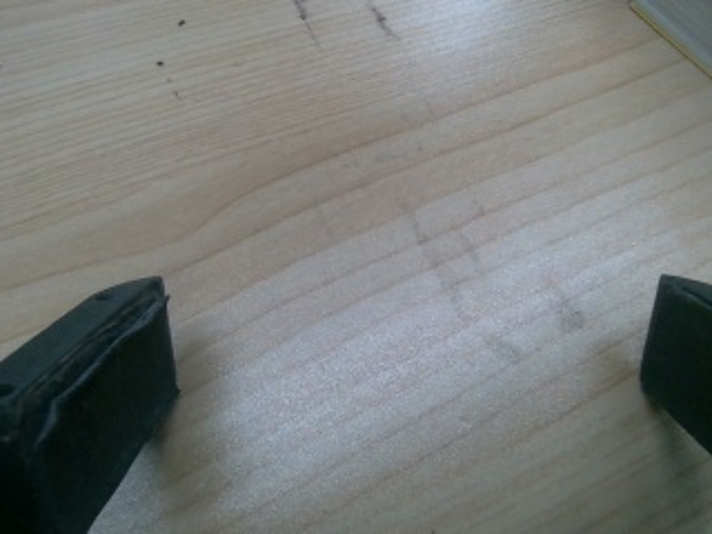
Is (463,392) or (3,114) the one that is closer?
(463,392)

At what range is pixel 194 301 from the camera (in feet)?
0.342

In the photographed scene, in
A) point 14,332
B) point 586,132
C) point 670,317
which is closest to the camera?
point 670,317

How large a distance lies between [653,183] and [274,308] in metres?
0.096

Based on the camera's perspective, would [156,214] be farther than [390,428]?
Yes

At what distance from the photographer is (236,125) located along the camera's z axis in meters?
0.125

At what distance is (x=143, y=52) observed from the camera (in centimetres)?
13.7

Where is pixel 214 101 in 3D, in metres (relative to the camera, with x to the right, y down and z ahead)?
(-0.038, -0.045, 0.129)

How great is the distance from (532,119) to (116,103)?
0.111 m

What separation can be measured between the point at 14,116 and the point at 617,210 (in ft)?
0.512

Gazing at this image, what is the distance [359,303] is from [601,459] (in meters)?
0.055

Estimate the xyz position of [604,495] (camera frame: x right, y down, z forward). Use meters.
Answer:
(0.045, 0.042, 0.087)

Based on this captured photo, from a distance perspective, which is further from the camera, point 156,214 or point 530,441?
point 156,214

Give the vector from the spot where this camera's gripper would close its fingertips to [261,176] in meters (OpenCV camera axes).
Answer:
(-0.034, -0.029, 0.006)

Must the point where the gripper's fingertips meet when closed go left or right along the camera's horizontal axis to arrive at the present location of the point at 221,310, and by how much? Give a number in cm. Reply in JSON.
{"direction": "left", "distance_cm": 3.9}

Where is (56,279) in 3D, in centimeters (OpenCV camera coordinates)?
(-6.7, 0.3, 10.7)

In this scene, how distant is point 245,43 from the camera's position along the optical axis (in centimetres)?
13.9

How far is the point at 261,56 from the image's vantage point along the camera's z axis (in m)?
0.136

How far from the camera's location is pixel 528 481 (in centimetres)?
8.9

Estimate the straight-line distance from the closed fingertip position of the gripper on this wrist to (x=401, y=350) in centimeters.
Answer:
1.7

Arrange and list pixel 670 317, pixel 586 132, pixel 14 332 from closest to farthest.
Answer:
pixel 670 317 → pixel 14 332 → pixel 586 132

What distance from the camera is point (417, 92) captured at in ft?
0.427

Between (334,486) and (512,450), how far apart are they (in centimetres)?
3.4

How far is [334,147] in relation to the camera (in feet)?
0.400

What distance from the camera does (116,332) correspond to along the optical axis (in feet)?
0.226

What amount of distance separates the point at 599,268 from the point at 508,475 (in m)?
0.050

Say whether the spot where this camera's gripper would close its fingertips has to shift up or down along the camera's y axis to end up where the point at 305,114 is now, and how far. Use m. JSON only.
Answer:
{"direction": "up", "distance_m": 0.047}
